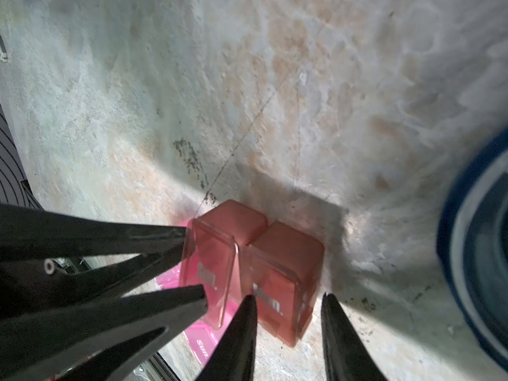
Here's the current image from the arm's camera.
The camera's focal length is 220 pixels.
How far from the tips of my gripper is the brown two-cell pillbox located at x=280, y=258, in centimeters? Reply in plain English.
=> Right now, the brown two-cell pillbox located at x=280, y=258 is 2.5 cm from the gripper tips.
